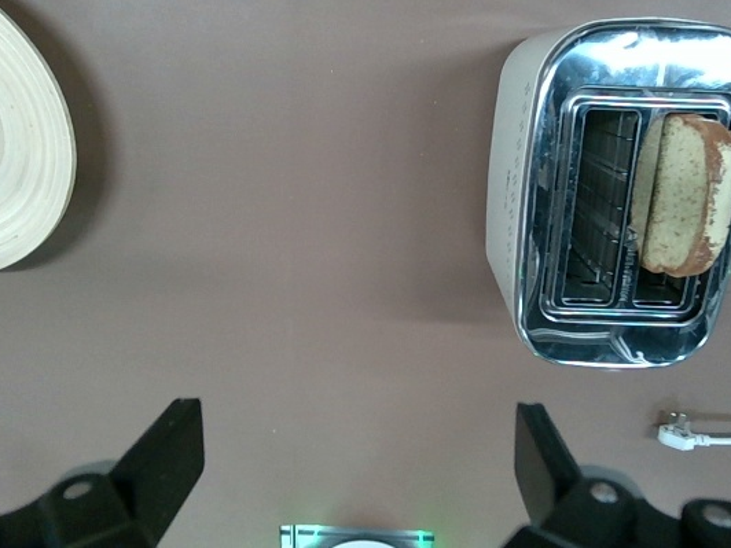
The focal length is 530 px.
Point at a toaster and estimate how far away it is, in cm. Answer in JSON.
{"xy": [601, 205], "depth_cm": 41.1}
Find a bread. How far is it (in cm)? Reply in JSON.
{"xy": [683, 194], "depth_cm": 33.1}
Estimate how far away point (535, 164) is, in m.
0.36
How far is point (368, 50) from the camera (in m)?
0.51
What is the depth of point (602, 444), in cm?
63.2
